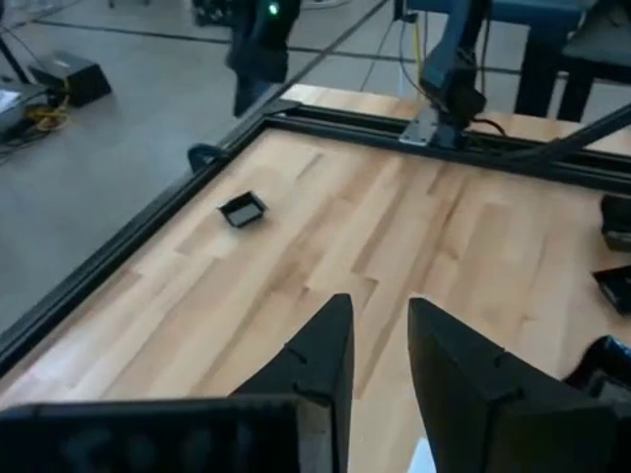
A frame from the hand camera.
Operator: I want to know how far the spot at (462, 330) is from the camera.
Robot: Roughly 0.083 m from the viewpoint.
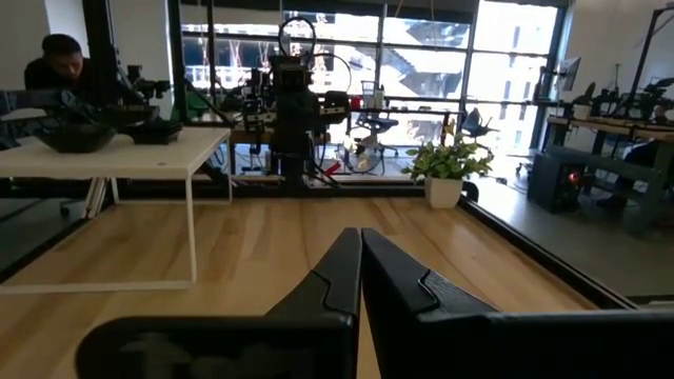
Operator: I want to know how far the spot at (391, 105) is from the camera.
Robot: Roughly 4.894 m from the viewpoint.
